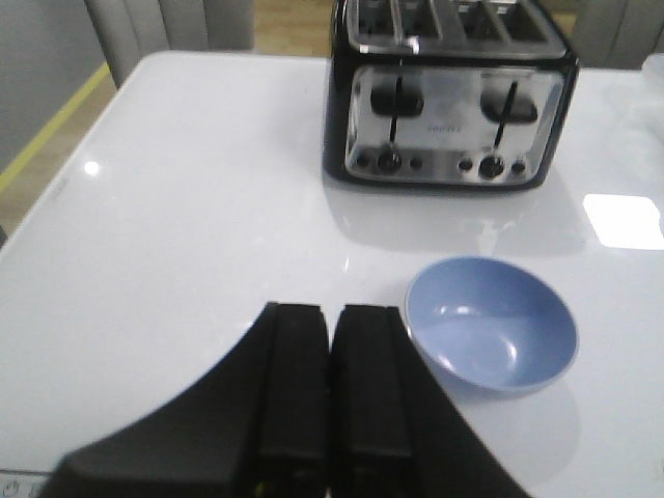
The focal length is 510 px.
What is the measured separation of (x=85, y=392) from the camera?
410 mm

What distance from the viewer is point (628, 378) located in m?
0.435

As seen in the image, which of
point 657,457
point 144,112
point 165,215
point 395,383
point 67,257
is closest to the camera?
point 395,383

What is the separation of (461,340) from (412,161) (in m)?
0.217

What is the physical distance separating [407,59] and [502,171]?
6.81 inches

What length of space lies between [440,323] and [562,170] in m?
0.319

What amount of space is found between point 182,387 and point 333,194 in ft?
0.930

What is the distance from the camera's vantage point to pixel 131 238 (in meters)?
0.541

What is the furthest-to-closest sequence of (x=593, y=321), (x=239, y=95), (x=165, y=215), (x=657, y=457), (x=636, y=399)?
1. (x=239, y=95)
2. (x=165, y=215)
3. (x=593, y=321)
4. (x=636, y=399)
5. (x=657, y=457)

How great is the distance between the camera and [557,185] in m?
0.633

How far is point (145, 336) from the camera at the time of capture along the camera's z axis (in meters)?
0.450

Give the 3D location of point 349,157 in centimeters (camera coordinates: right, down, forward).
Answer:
(1.9, -7.8, 58.1)

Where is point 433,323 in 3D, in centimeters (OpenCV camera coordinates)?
(9.0, 8.8, 46.0)

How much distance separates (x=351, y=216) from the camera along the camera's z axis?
22.81 inches

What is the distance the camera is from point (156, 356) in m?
0.436

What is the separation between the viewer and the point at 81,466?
2.37 inches

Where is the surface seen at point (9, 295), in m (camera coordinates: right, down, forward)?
(-0.302, 0.065, 0.480)

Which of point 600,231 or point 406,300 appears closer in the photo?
point 406,300

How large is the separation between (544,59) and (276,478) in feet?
1.705

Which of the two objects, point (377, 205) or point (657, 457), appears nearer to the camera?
point (657, 457)

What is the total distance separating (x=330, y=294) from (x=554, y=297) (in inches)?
7.81

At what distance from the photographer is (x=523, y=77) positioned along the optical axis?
509 mm

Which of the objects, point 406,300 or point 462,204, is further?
point 462,204
